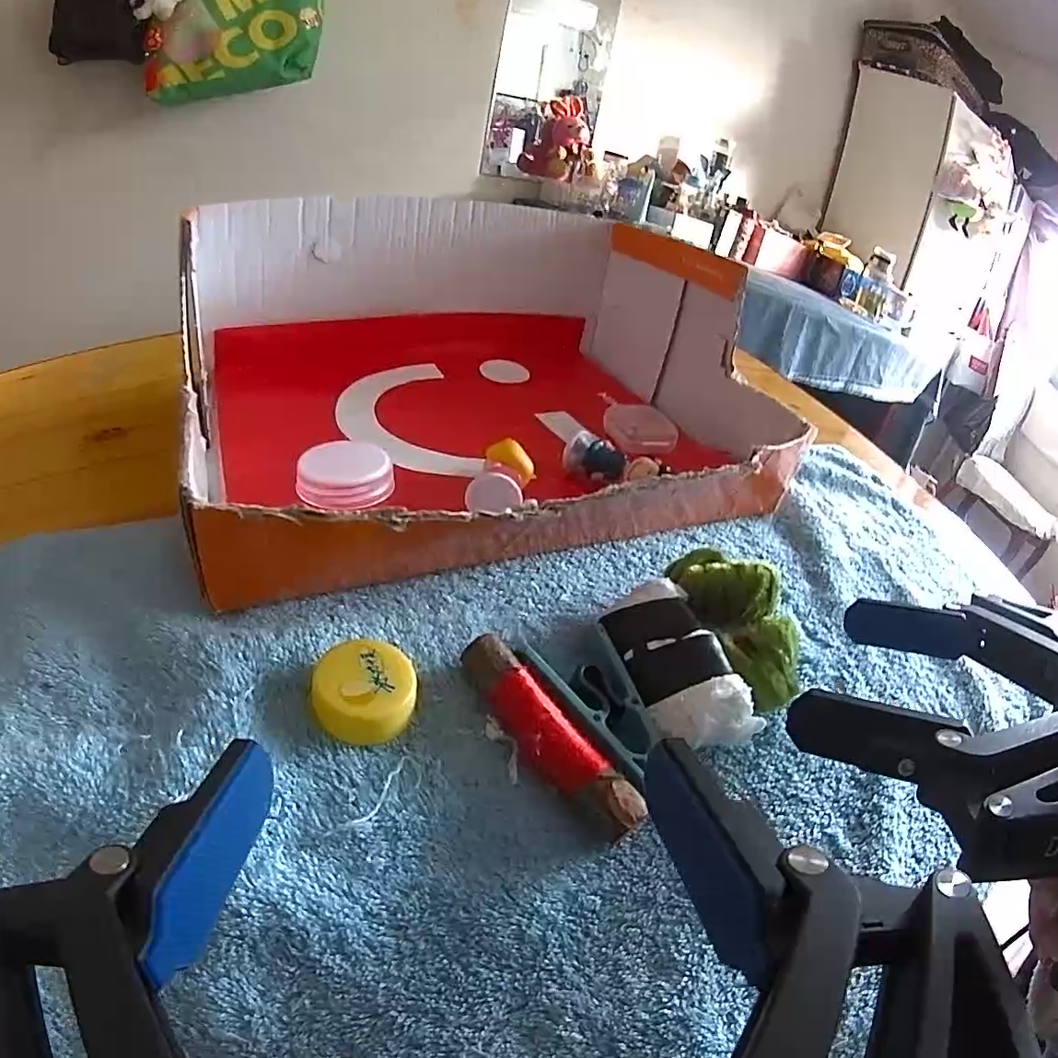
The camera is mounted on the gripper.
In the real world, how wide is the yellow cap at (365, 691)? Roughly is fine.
About 3 centimeters

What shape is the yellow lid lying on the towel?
It is round, like a short cylinder.

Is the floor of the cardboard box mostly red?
Yes, the floor of the box is mostly red with white markings.

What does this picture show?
Black gripper jaws with blue pads reach over a blue towel holding a few small items, with a cut-down cardboard box containing more small objects behind them in a cluttered room.

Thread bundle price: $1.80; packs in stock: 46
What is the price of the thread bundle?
The thread bundle costs $1.80.

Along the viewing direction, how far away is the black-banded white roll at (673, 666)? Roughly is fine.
About 16 centimeters

